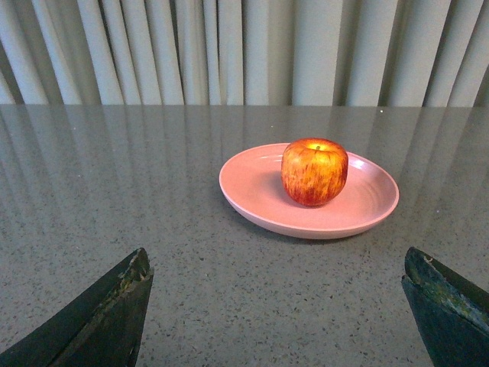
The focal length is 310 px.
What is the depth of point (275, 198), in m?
0.346
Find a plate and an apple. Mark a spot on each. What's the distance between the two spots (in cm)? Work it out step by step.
Plate: at (250, 181), depth: about 37.3 cm
Apple: at (315, 162), depth: about 29.2 cm
Offset across the image: about 6.3 cm
Depth offset = 37.3 - 29.2 = 8.1 cm
Distance = sqrt(offset across the image^2 + depth offset^2) = sqrt(6.3^2 + 8.1^2) = 10.3 cm
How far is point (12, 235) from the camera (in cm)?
29.6
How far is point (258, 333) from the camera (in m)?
0.205
